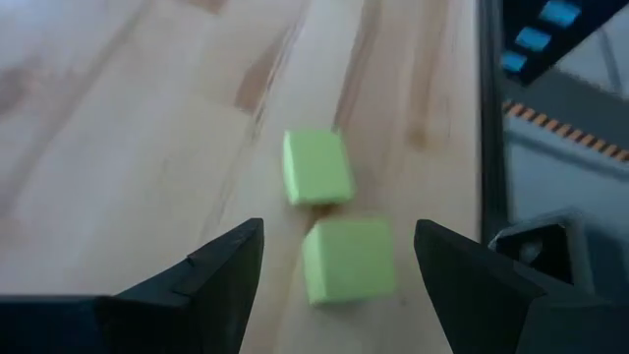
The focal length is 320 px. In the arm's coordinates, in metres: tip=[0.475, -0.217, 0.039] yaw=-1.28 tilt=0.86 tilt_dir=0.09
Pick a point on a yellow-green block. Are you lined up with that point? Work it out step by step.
Yellow-green block: at (348, 244)
Going straight down, the gripper lands at: (332, 249)
Offset right in the image ≈ 0.006 m
Offset up in the image ≈ 0.003 m
Image right, in the arm's axes = (cos(yaw), sin(yaw)) = (cos(-1.28), sin(-1.28)) = (0.287, -0.958)
Image up, in the arm's axes = (-sin(yaw), cos(yaw)) = (0.958, 0.287)
Move = offset right × image right + offset up × image up = 0.006 × (0.287, -0.958) + 0.003 × (0.958, 0.287) = (0.005, -0.005) m
Goal = tip + move = (0.475, -0.217) + (0.005, -0.005) = (0.480, -0.222) m
Length of the move = √(0.005² + (-0.005)²) = 0.007 m
Lined up (within 0.02 m)? 0.007 < 0.02, so yes
